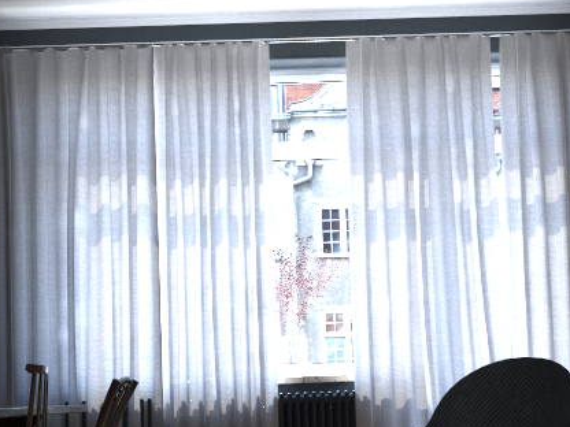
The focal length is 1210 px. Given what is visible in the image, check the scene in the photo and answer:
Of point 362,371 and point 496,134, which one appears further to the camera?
point 496,134

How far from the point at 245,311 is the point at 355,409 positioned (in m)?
0.83

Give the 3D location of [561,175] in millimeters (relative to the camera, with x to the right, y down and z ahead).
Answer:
(1589, -221, 6906)

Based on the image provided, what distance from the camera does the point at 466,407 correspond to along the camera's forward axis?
3.37 metres

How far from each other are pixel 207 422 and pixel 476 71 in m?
2.51

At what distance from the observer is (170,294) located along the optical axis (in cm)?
694

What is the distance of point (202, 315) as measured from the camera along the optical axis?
6.94m

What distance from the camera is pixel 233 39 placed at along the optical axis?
7.36 metres

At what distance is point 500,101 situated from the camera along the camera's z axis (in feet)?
23.0

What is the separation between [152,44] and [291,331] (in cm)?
184

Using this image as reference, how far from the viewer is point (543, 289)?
22.4 ft

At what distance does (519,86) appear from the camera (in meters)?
6.95

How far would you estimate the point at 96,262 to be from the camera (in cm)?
705

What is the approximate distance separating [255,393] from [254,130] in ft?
4.92

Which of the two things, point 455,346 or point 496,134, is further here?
point 496,134

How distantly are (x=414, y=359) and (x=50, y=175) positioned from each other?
91.5 inches

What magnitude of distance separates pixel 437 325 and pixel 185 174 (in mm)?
1670

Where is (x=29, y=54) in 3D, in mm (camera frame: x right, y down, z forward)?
(-1452, -908, 7258)

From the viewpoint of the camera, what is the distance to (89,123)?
717cm

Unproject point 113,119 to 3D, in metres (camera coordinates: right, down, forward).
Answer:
(-0.97, -0.53, 7.17)
